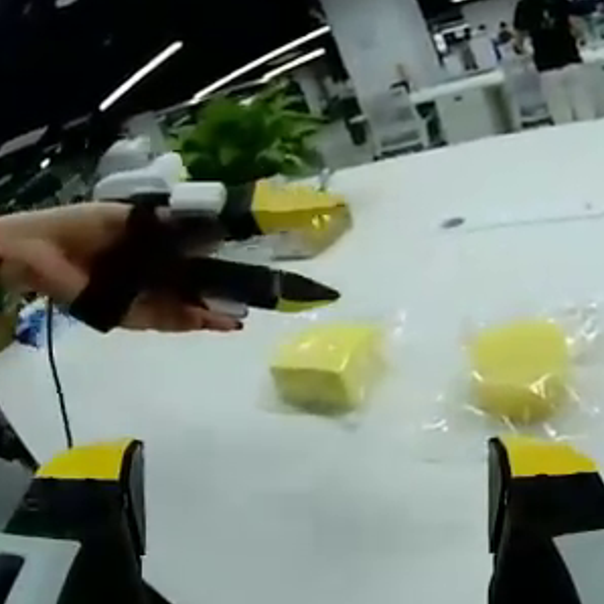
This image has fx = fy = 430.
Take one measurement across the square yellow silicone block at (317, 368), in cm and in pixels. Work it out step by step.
Actual size ≈ 10.2 cm
Edge pixels: (270, 368), (382, 368)
Size in pixels = 382 - 270 = 112 px
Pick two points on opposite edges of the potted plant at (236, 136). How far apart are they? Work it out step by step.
Actual size ≈ 32.6 cm
Edge pixels: (175, 146), (321, 123)
Size in pixels = √((321 - 175)² + (146 - 123)²) = 148 px
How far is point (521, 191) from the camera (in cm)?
65.2
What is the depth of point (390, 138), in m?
3.68
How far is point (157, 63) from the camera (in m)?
4.71
